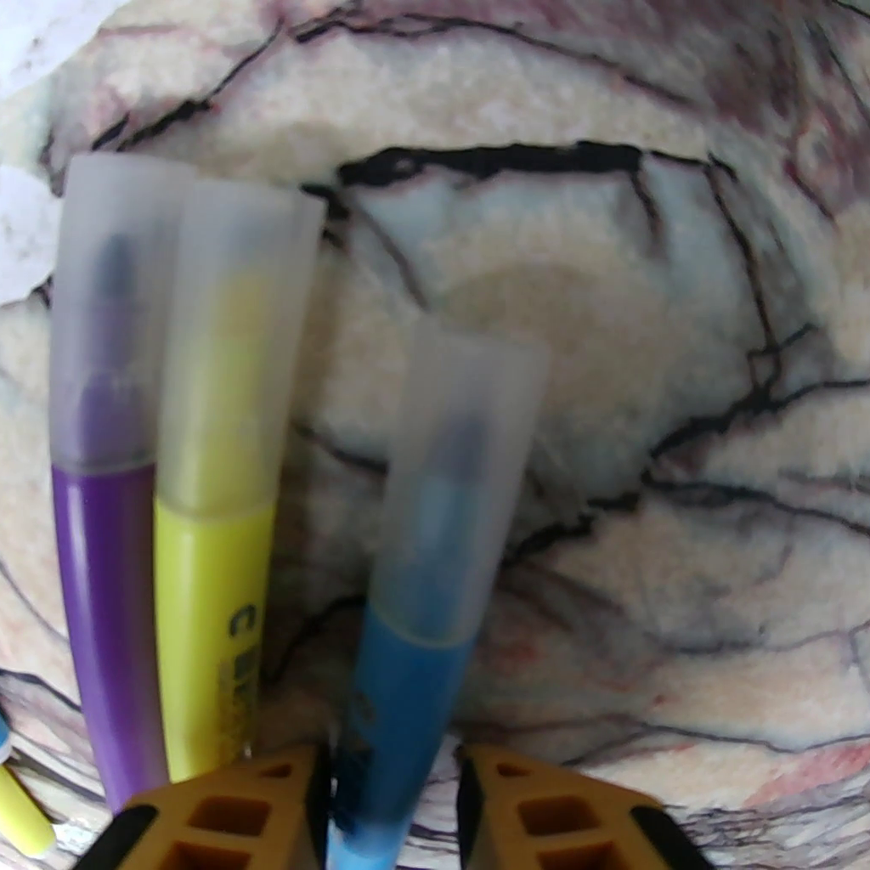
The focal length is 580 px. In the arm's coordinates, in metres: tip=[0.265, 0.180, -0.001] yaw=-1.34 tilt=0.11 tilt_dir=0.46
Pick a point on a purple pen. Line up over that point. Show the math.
Purple pen: at (107, 628)
Going straight down, the gripper lands at: (409, 723)
Offset right in the image ≈ -0.039 m
Offset up in the image ≈ 0.032 m
Image right, in the arm's axes = (cos(yaw), sin(yaw)) = (cos(-1.34), sin(-1.34)) = (0.229, -0.973)
Image up, in the arm's axes = (-sin(yaw), cos(yaw)) = (0.973, 0.229)
Move = offset right · image right + offset up · image up = -0.039 · (0.229, -0.973) + 0.032 · (0.973, 0.229) = (0.022, 0.045) m
New position = tip + move = (0.265, 0.180) + (0.022, 0.045) = (0.287, 0.225) m
Length of the move = √(0.022² + 0.045²) = 0.050 m
Lined up before the move (within 0.02 m)? 0.050 ≥ 0.02, so no
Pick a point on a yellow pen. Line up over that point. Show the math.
Yellow pen: at (212, 612)
Going straight down, the gripper lands at: (409, 723)
Offset right in the image ≈ -0.024 m
Offset up in the image ≈ 0.035 m
Image right, in the arm's axes = (cos(yaw), sin(yaw)) = (cos(-1.34), sin(-1.34)) = (0.229, -0.973)
Image up, in the arm's axes = (-sin(yaw), cos(yaw)) = (0.973, 0.229)
Move = offset right · image right + offset up · image up = -0.024 · (0.229, -0.973) + 0.035 · (0.973, 0.229) = (0.029, 0.031) m
New position = tip + move = (0.265, 0.180) + (0.029, 0.031) = (0.294, 0.211) m
Length of the move = √(0.029² + 0.031²) = 0.042 m
Lined up before the move (within 0.02 m)? 0.042 ≥ 0.02, so no
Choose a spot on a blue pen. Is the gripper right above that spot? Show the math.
Blue pen: at (405, 671)
Going straight down, the gripper lands at: (409, 723)
Offset right in the image ≈ -0.001 m
Offset up in the image ≈ 0.027 m
Image right, in the arm's axes = (cos(yaw), sin(yaw)) = (cos(-1.34), sin(-1.34)) = (0.229, -0.973)
Image up, in the arm's axes = (-sin(yaw), cos(yaw)) = (0.973, 0.229)
Move = offset right · image right + offset up · image up = -0.001 · (0.229, -0.973) + 0.027 · (0.973, 0.229) = (0.026, 0.007) m
New position = tip + move = (0.265, 0.180) + (0.026, 0.007) = (0.291, 0.187) m
Length of the move = √(0.026² + 0.007²) = 0.027 m
Lined up (within 0.02 m)? 0.027 ≥ 0.02, so no
